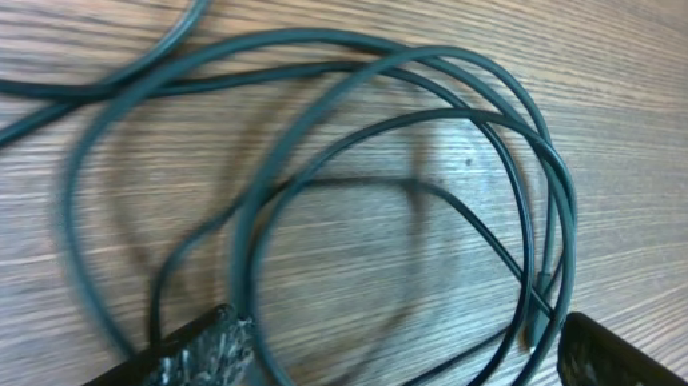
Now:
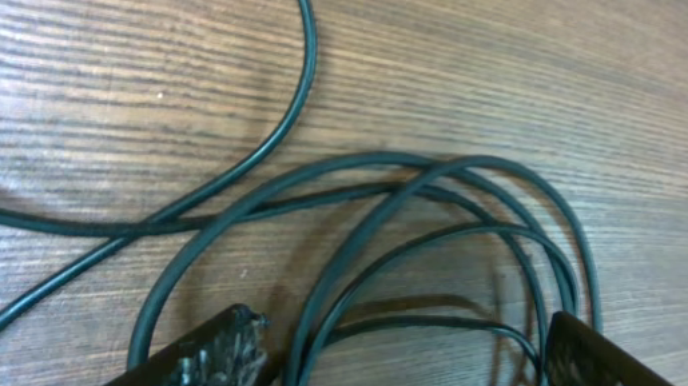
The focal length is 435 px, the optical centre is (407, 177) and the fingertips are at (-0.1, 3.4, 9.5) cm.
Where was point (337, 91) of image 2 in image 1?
out of view
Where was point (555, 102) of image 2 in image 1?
[492, 2]
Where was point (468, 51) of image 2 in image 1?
out of view
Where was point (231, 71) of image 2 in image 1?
out of view
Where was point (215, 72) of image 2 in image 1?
out of view
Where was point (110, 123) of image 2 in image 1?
out of view
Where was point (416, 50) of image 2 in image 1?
out of view
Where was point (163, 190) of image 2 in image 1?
[46, 82]
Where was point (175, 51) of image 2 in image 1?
out of view
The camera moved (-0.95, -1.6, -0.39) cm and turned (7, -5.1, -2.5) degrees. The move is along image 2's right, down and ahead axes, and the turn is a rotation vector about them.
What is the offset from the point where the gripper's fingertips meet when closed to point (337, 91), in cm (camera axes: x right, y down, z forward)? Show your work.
Match in image 1: out of view, so can't triangulate
Depth by eye ≈ 13.7 cm
Right of the camera = (x − centre x) × depth ÷ focal length = (337 − 407) × 13.7 ÷ 435 = -2.2 cm
Down from the camera = (y − centre y) × depth ÷ focal length = (91 − 177) × 13.7 ÷ 435 = -2.7 cm
Offset = (right, down, depth) − fingertips = (-2.2, -2.7, 13.7) − (-0.1, 3.4, 9.5) = (-2.1, -6.1, 4.2) cm
Is that point where the fingertips would close? no
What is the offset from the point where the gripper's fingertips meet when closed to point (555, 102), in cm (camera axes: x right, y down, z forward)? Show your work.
Match in image 1: (492, 2)
Lens distortion: small
With the camera's turn undone = (492, 2) rotated by (-7, 5.1, 2.5) degrees = (535, 63)
Shift in y = 63 − 102 = -39 px
Pixels from centre = 63 − 177 = -114 px
Depth = (focal length × move down − pixels from centre × move ahead) ÷ shift = (435 × (-1.6) − (-114) × (-0.39)) ÷ (-39) = (-696 − 44.46) ÷ (-39) = -740.46 ÷ (-39) = 19.0 cm
Right of the camera = (x − centre x) × depth ÷ focal length = (555 − 407) × 19.0 ÷ 435 = 6.5 cm
Down from the camera = (y − centre y) × depth ÷ focal length = (102 − 177) × 19.0 ÷ 435 = -3.3 cm
Offset = (right, down, depth) − fingertips = (6.5, -3.3, 19.0) − (-0.1, 3.4, 9.5) = (6.6, -6.7, 9.5) cm
Is that point where the fingertips would close? no
